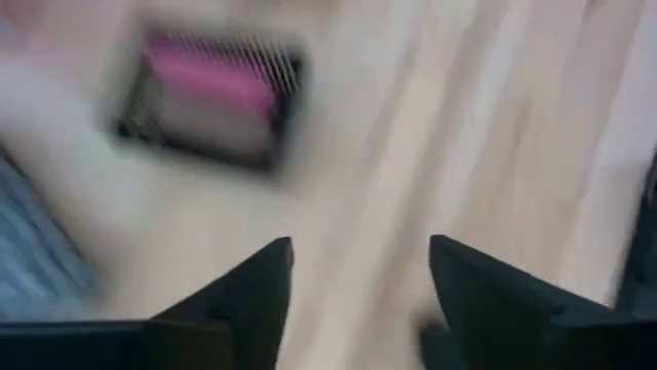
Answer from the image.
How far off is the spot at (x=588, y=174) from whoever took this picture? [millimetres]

Depth: 305 mm.

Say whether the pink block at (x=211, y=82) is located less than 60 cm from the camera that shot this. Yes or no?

Yes.

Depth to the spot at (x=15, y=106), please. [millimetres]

Looks like 357 mm.

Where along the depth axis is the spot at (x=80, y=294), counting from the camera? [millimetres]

309 mm from the camera.

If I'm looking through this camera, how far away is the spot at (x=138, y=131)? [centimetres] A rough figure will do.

Approximately 29 cm.

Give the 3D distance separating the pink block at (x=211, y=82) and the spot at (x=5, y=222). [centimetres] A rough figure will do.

Close to 22 cm.

